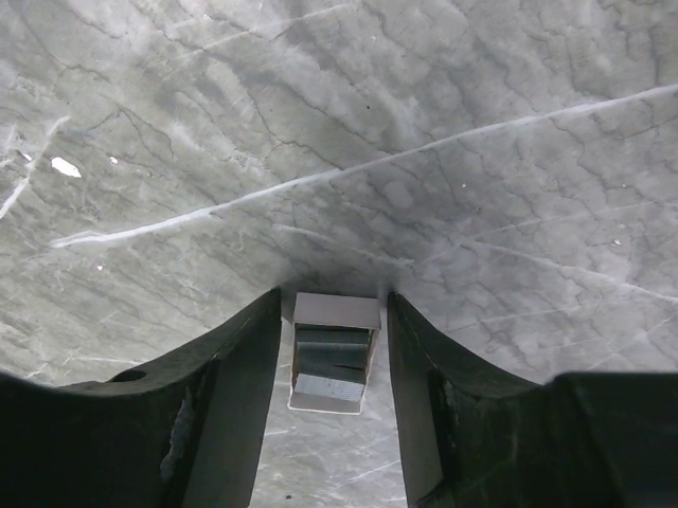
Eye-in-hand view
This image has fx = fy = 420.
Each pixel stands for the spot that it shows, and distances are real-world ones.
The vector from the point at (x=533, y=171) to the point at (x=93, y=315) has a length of 16.3 cm.
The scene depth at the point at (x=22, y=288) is 15.1 cm.
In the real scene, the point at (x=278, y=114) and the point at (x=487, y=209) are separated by 6.7 cm, point to point.
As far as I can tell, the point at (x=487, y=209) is 12.7 cm from the camera.
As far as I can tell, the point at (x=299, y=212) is 12.9 cm from the camera.
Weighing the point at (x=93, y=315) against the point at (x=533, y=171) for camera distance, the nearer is the point at (x=533, y=171).
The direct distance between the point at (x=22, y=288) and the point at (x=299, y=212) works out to 10.9 cm.
